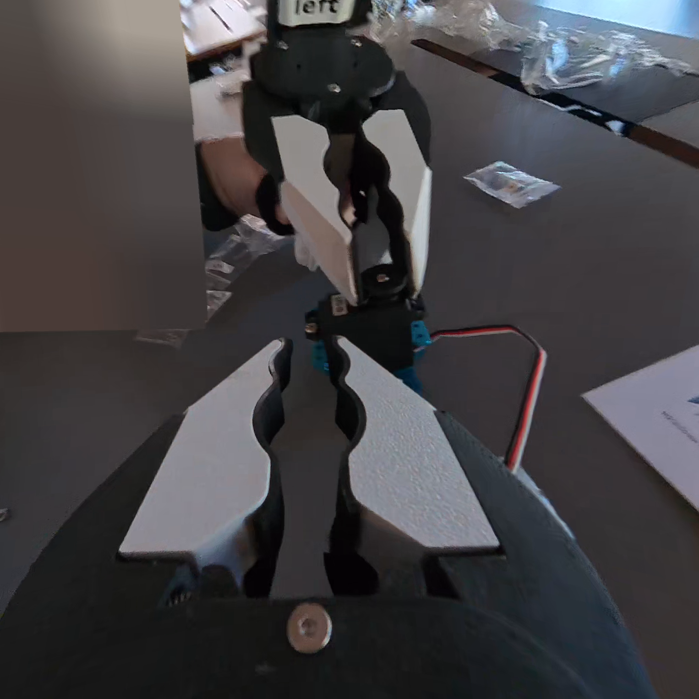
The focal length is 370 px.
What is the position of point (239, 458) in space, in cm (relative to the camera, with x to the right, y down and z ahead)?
(-2.5, 2.5, 7.8)

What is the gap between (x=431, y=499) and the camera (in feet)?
0.238

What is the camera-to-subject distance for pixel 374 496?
2.83 inches

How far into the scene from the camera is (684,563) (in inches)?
5.87

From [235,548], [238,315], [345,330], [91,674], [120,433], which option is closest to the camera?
[91,674]

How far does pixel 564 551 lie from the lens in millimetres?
65

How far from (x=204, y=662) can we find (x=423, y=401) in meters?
0.073

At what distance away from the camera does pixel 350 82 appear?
197 millimetres

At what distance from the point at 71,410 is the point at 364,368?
22.3cm

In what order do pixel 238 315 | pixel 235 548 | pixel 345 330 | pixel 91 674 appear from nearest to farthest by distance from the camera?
pixel 91 674, pixel 235 548, pixel 345 330, pixel 238 315

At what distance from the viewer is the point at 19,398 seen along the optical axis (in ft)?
0.775

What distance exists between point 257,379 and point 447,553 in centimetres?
6.5

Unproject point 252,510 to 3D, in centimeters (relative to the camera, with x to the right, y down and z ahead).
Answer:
(-1.9, 3.1, 6.7)

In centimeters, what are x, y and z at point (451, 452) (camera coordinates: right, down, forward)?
(2.2, 2.4, 8.4)

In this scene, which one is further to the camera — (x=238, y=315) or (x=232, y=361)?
(x=238, y=315)

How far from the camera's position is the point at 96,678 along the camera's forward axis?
40 mm

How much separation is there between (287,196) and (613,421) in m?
0.186

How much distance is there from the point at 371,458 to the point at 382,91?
0.641 feet

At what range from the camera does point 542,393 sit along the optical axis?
0.657 ft

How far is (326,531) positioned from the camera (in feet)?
0.545

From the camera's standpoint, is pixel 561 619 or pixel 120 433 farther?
pixel 120 433

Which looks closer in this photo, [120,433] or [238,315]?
[120,433]

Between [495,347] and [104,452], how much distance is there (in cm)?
23.8
